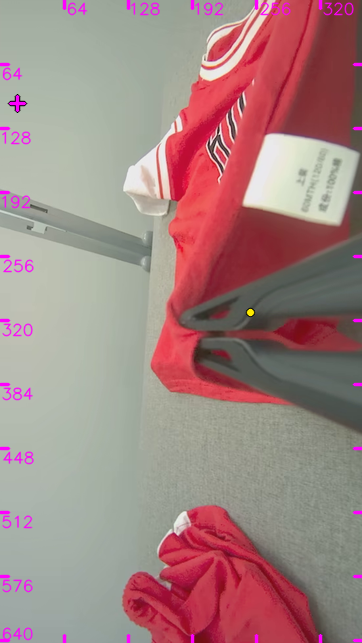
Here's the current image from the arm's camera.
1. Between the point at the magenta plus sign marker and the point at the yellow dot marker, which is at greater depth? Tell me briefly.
The point at the magenta plus sign marker is further away.
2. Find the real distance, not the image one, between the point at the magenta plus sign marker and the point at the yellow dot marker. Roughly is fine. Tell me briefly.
It's about 85 cm.
